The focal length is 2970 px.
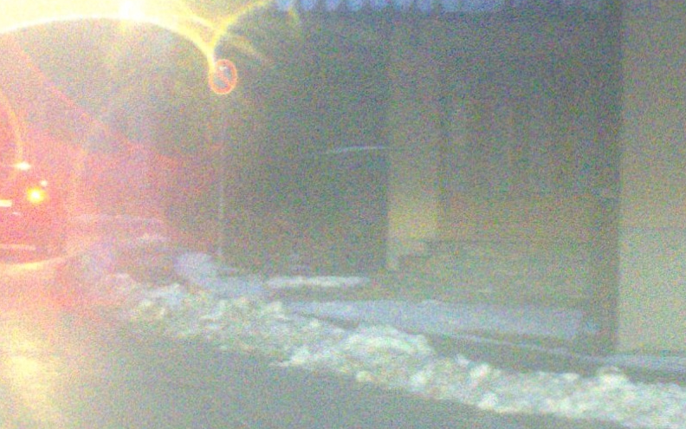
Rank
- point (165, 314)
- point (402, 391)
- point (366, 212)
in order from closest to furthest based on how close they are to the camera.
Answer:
point (402, 391) → point (165, 314) → point (366, 212)

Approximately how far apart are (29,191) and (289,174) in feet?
43.9

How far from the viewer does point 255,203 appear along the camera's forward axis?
118ft

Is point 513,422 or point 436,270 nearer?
point 513,422

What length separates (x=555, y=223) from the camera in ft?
106

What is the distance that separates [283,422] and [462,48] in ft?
47.4

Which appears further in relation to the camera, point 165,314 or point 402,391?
point 165,314

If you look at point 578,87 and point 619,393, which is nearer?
point 619,393

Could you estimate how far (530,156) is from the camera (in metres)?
32.2

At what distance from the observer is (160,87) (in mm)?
35659

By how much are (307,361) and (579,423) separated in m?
5.03

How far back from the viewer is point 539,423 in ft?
61.0

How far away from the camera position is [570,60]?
105ft

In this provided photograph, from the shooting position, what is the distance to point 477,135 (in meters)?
32.3

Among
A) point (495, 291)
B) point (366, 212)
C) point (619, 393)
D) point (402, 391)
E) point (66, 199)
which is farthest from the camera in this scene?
point (66, 199)

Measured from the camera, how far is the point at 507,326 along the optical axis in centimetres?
2626

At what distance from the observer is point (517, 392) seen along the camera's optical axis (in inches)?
766

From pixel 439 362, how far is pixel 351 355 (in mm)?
1666

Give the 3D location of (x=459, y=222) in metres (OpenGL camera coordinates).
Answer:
(1.25, -0.08, -32.10)

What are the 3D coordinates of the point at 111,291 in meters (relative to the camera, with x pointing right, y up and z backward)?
(-2.46, -0.82, -31.57)

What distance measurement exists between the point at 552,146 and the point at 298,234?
16.4 ft

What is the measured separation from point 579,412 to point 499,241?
1341 cm

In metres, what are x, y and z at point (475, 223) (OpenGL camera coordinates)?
(1.42, -0.10, -32.18)
